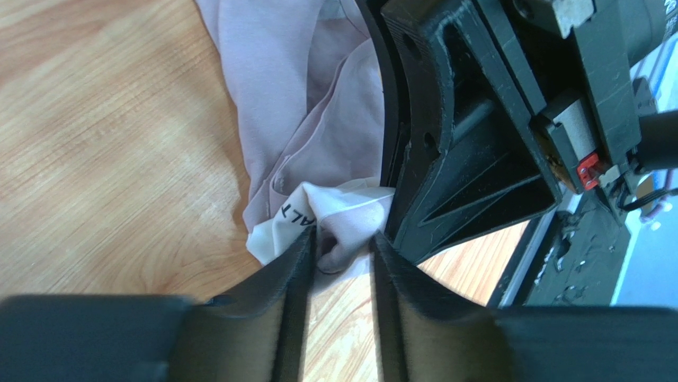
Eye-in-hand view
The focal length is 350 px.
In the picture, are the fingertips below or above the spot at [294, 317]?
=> above
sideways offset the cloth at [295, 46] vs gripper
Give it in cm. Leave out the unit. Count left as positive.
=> +2.4
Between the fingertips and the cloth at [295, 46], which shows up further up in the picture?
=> the cloth at [295, 46]
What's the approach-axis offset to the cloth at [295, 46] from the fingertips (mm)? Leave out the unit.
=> 84
